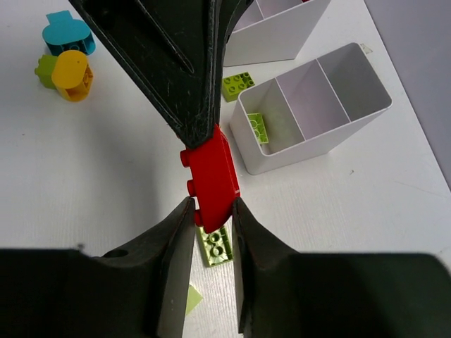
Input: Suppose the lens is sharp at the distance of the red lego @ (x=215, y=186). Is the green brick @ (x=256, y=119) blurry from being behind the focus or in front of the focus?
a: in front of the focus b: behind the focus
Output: b
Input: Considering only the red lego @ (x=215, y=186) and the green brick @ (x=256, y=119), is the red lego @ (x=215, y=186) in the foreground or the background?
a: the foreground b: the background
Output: a
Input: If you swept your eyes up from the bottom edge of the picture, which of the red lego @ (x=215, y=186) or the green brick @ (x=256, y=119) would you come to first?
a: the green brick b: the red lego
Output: b
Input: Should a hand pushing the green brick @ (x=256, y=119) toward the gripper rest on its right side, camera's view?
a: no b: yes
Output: b
